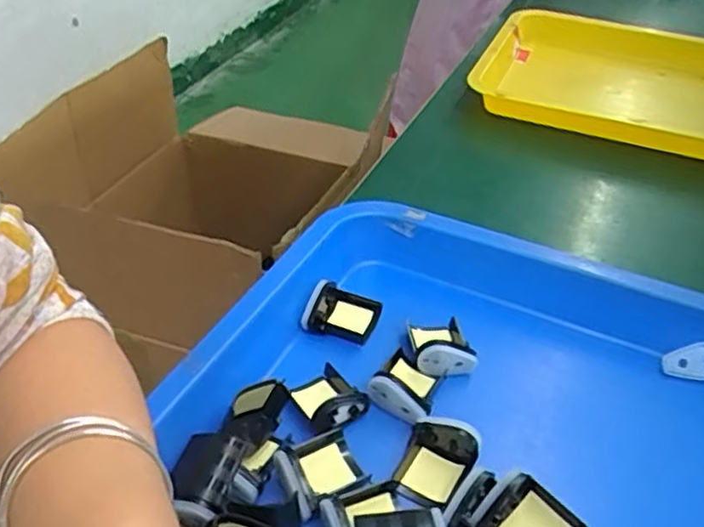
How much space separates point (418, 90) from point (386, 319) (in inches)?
46.81

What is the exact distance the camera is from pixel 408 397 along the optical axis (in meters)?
0.365

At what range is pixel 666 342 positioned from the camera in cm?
41.7

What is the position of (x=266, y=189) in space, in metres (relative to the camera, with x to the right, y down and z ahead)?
(-0.163, -0.140, 1.279)

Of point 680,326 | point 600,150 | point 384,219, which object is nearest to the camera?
point 680,326

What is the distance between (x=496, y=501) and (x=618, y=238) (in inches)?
11.30

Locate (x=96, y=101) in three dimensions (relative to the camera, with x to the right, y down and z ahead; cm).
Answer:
(-46.4, -29.5, 121.9)

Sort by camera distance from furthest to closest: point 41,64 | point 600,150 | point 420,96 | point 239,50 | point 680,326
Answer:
1. point 239,50
2. point 41,64
3. point 420,96
4. point 600,150
5. point 680,326

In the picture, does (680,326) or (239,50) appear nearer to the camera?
(680,326)

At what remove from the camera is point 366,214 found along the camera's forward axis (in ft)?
1.543

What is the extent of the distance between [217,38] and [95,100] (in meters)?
1.353

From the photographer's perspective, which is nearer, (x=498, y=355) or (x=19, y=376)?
(x=19, y=376)

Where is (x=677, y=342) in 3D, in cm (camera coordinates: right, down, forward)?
(19.7, 4.8, 41.5)

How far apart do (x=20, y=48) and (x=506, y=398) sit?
1.813 meters

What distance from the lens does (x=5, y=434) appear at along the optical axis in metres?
0.274

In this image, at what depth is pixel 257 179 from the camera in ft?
4.195

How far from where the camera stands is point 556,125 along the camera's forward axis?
26.10 inches

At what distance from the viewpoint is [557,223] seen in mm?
537

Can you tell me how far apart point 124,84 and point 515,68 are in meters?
0.735

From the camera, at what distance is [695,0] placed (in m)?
1.019

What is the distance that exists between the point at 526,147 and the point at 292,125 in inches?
28.48

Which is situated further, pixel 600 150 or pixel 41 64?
pixel 41 64

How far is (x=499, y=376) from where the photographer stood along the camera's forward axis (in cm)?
41.0
